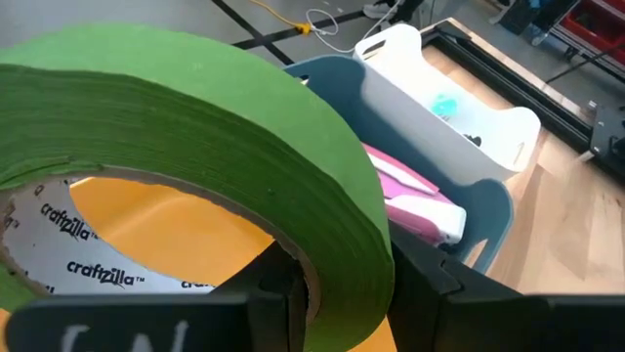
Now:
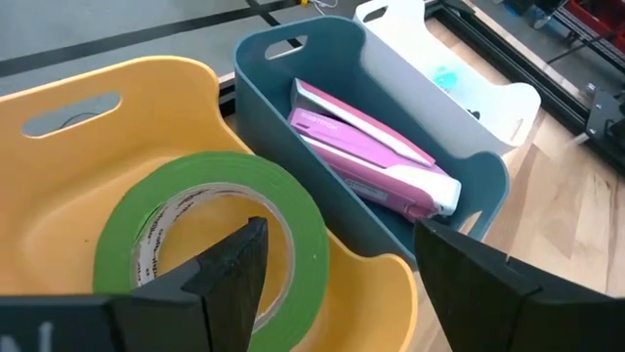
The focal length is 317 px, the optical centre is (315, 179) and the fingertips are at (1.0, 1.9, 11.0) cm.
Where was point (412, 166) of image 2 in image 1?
[416, 195]
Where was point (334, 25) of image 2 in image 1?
[336, 64]
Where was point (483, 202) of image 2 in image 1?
[489, 230]
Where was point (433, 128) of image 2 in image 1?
[434, 157]
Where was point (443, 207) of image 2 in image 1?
[449, 236]
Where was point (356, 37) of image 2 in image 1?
[357, 73]
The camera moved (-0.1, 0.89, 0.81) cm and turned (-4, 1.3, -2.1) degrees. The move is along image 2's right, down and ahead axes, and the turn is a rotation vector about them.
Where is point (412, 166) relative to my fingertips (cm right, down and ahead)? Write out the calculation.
Match in image 1: (416, 195)
Lens distortion: small, but the parallax is too slight for a reliable depth
Depth ~ 26.3 cm
Right of the camera = (x - centre x) * depth / focal length = (412 - 315) * 26.3 / 317 = 8.0 cm
Down from the camera = (y - centre y) * depth / focal length = (166 - 179) * 26.3 / 317 = -1.1 cm
From the fingertips = (right, down, depth) - fingertips = (8.0, -1.1, 26.3) - (1.0, 1.9, 11.0) = (7.0, -3.0, 15.3) cm
Between the fingers? no
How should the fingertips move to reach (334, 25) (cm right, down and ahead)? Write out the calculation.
Match in image 1: (336, 64)
Lens distortion: small
Without the rotation = (336, 64) rotated by (4, -1.3, 2.1) degrees = (334, 39)
Shift in y = 39 - 25 = 14 px
Pixels from centre = 39 - 179 = -140 px
Depth = (focal length * move down - pixels from centre * move ahead) / shift = (317 * 0.89 - (-140) * 0.81) / 14 = (282.13 - (-113.4)) / 14 = 395.53 / 14 = 28.3 cm
Right of the camera = (x - centre x) * depth / focal length = (334 - 315) * 28.3 / 317 = 1.7 cm
Down from the camera = (y - centre y) * depth / focal length = (25 - 179) * 28.3 / 317 = -13.7 cm
From the fingertips = (right, down, depth) - fingertips = (1.7, -13.7, 28.3) - (1.0, 1.9, 11.0) = (0.7, -15.6, 17.3) cm
Between the fingers? no
